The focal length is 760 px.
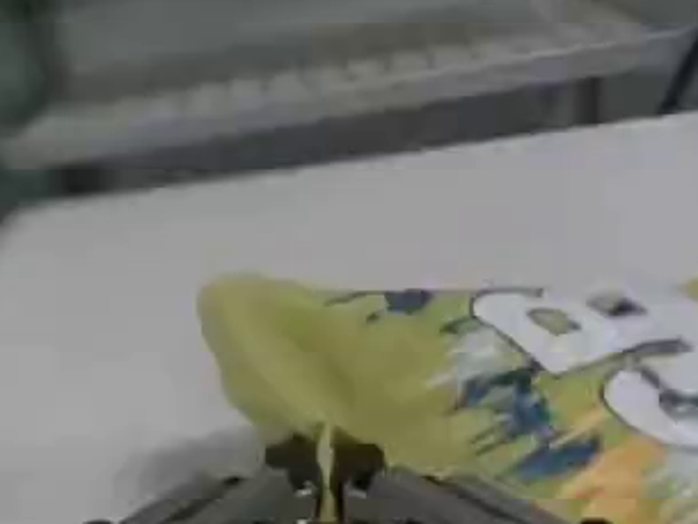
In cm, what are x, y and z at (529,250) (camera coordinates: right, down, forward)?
(9.6, -0.6, 41.8)

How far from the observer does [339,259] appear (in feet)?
1.436

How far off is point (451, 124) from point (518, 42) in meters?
0.294

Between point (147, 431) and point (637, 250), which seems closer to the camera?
point (147, 431)

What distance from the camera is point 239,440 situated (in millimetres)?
305

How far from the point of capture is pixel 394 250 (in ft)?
1.437

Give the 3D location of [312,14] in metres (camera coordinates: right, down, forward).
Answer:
(-0.065, -0.420, 1.287)

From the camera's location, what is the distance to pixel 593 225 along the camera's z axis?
43.7 cm

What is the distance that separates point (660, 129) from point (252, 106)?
0.562 metres

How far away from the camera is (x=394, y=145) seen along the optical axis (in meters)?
1.370

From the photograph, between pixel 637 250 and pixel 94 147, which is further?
pixel 94 147

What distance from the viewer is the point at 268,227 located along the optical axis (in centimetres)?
49.0

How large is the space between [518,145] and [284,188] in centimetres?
17.2

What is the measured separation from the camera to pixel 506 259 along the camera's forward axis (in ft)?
1.357

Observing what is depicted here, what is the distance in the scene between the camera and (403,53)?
111.3 centimetres

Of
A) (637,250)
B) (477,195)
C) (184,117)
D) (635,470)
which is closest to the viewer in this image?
(635,470)

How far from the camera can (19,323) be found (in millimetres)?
415

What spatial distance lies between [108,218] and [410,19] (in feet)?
2.863

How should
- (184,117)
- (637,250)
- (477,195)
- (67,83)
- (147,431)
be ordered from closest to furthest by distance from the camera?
(147,431)
(637,250)
(477,195)
(184,117)
(67,83)

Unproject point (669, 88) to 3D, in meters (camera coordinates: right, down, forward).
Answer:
(0.566, -0.310, 1.405)

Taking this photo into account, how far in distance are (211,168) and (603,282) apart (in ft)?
3.508

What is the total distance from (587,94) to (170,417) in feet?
3.887

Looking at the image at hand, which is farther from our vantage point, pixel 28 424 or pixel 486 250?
pixel 486 250
